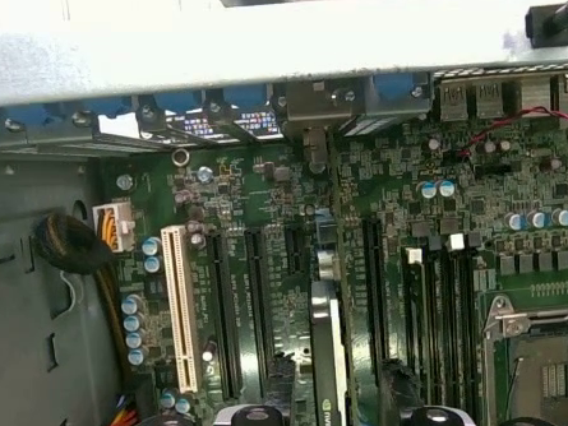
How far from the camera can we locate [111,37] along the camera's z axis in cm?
11.2

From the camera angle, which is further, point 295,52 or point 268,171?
point 268,171

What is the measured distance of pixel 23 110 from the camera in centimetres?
14.3

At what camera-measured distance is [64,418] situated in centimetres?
21.9

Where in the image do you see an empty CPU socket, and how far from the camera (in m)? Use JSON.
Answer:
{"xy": [552, 375], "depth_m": 0.266}

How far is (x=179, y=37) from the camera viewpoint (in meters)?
0.11

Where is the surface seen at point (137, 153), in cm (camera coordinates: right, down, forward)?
(-7.4, -3.0, 26.0)

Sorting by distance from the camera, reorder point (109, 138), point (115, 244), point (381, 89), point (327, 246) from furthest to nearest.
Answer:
1. point (115, 244)
2. point (327, 246)
3. point (109, 138)
4. point (381, 89)

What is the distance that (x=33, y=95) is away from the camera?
0.376 feet

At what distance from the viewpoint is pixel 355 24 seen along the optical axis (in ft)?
0.36

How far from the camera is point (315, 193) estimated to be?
0.864ft

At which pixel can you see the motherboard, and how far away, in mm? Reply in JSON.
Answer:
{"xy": [507, 191], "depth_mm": 259}

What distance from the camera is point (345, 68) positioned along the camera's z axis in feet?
0.37

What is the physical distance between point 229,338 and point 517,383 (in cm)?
16.0

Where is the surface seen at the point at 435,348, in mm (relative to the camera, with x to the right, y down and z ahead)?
(82, 73, 265)

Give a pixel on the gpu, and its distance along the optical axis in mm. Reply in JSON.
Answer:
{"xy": [331, 399], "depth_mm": 202}

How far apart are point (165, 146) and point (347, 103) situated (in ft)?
0.38

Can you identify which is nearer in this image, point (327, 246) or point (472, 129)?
point (327, 246)

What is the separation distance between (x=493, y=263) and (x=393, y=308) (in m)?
0.06

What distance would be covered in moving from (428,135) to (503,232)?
6.6cm
